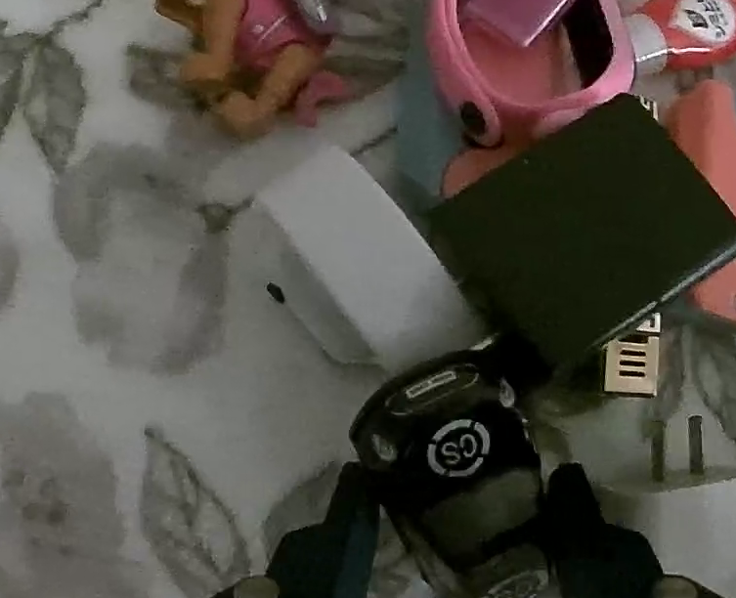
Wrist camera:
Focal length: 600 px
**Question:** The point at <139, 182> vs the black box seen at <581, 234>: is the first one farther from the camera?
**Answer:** yes

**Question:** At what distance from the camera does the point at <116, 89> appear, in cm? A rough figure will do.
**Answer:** Maybe 15 centimetres.

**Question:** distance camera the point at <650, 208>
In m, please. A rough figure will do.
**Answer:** 0.10 metres or so.

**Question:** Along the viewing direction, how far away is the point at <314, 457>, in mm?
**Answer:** I'd say 145 millimetres.

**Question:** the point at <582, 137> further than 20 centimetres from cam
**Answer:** no

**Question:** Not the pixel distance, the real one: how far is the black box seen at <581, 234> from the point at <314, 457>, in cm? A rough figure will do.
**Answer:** It's about 8 centimetres.

